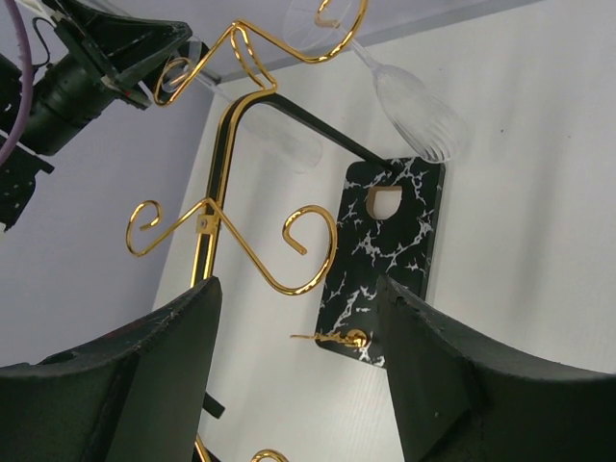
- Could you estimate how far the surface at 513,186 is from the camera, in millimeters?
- 410 millimeters
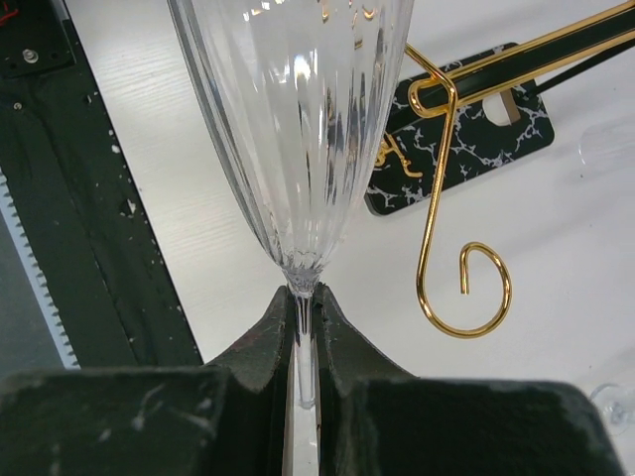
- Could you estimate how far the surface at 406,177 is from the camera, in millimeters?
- 454 millimeters
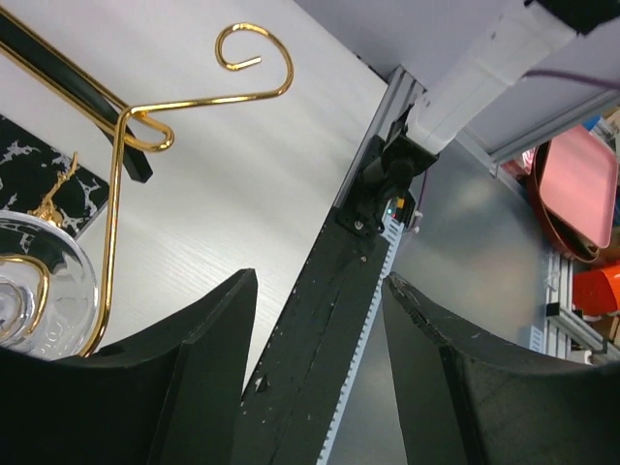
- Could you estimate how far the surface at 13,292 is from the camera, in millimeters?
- 146 millimeters
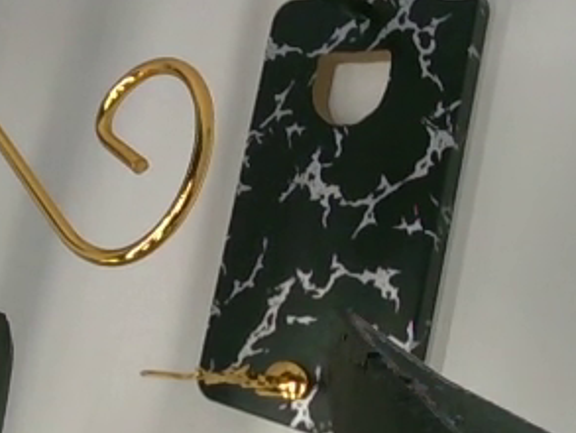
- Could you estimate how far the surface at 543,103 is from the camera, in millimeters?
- 420 millimeters
